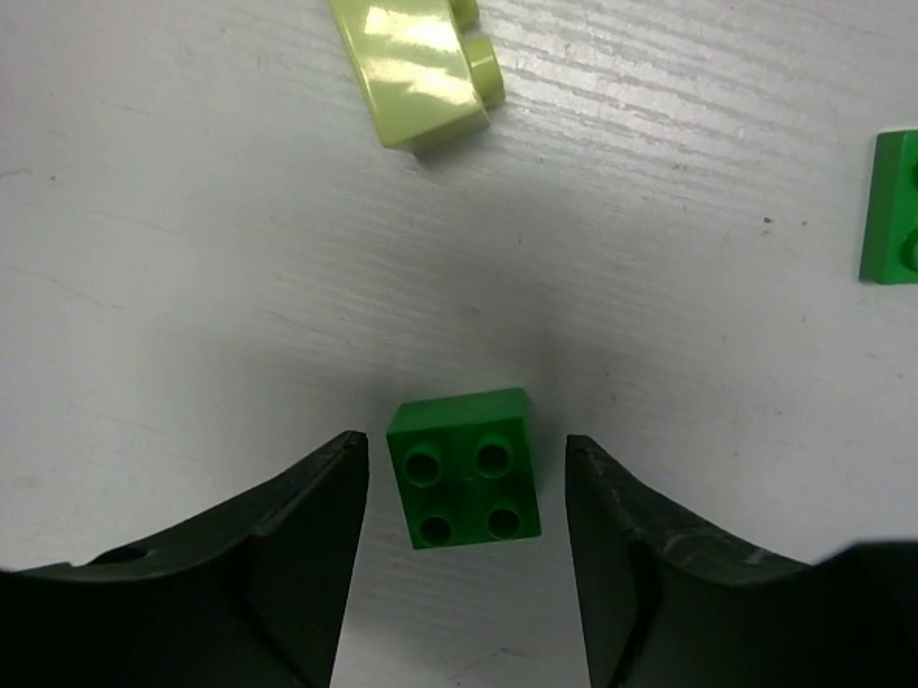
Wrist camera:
- How much farther forward along the approach axis is the yellow-green lego @ (x=429, y=81) than the fingertips?
- 0.9 inches
- How far apart are the fingertips and the dark green lego @ (x=460, y=449)?
- 0.5 inches
